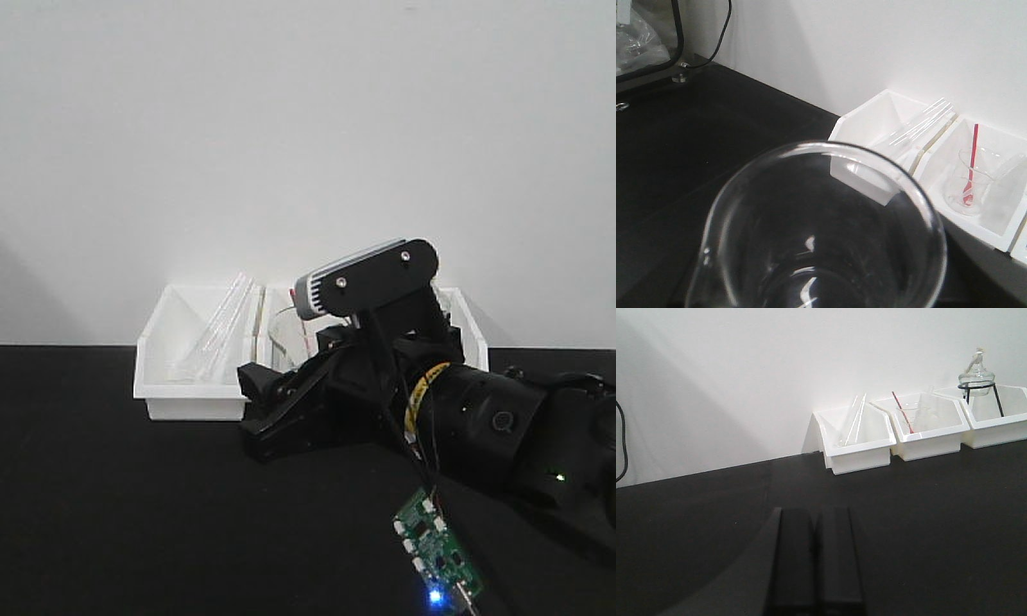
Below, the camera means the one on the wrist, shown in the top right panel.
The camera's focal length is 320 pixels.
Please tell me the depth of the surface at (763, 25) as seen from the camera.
87.4 centimeters
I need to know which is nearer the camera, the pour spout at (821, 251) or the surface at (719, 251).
the surface at (719, 251)
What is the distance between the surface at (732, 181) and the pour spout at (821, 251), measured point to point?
4.1 centimeters
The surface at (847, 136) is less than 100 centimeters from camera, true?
yes
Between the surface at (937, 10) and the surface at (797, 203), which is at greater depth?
the surface at (937, 10)
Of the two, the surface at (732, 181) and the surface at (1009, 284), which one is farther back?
the surface at (732, 181)
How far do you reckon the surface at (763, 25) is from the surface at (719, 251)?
86.9 centimeters
